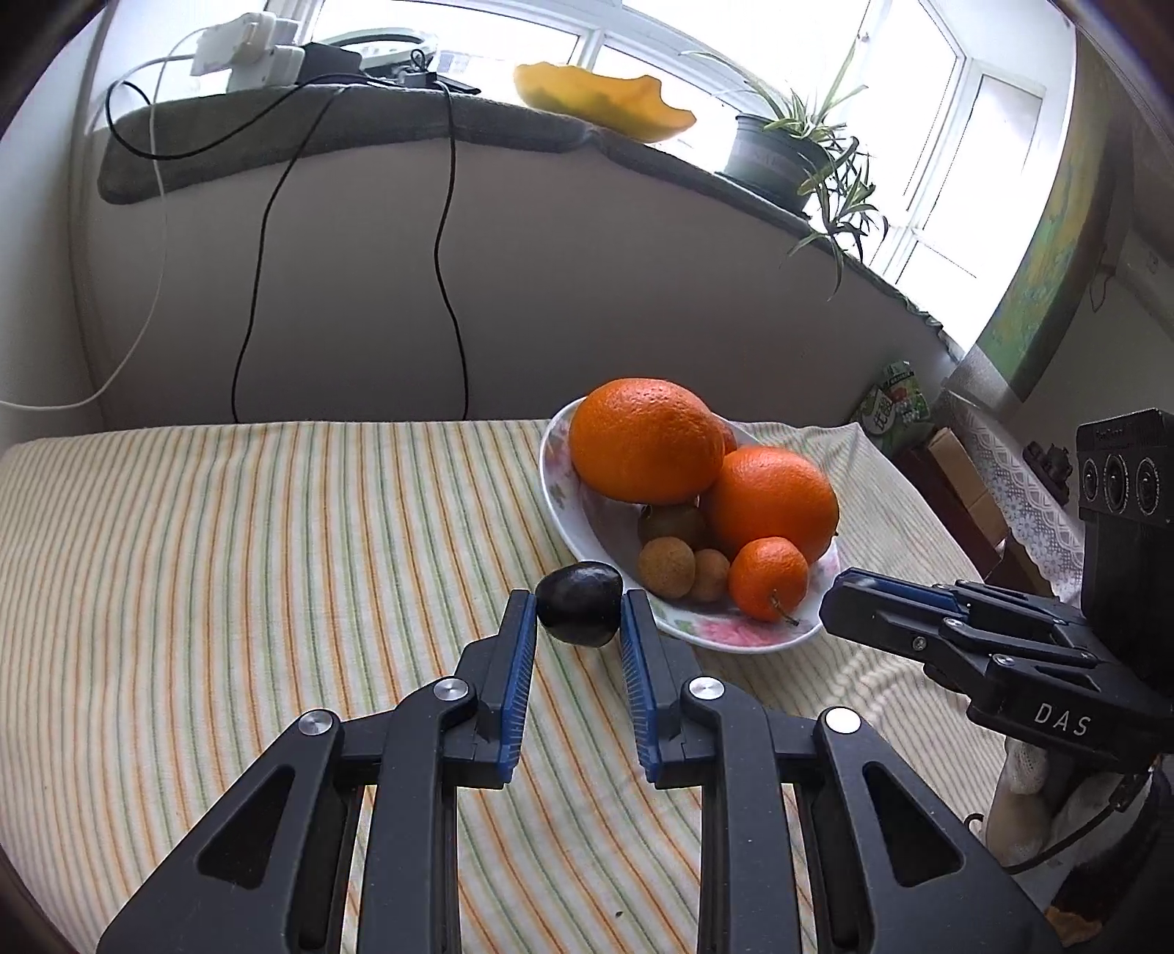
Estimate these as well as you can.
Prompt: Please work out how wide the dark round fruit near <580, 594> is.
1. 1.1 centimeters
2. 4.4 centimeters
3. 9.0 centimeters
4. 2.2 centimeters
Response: 4

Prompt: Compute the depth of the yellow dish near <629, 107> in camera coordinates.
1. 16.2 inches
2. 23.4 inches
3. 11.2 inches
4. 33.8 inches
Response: 3

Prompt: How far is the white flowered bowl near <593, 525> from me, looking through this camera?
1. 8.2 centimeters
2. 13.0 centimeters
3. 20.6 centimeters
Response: 3

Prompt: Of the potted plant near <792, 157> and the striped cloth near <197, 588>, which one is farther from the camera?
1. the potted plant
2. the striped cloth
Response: 1

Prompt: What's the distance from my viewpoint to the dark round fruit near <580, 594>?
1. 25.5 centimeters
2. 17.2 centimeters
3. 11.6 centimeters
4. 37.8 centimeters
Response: 3

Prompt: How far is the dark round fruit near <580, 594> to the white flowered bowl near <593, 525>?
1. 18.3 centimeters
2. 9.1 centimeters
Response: 2

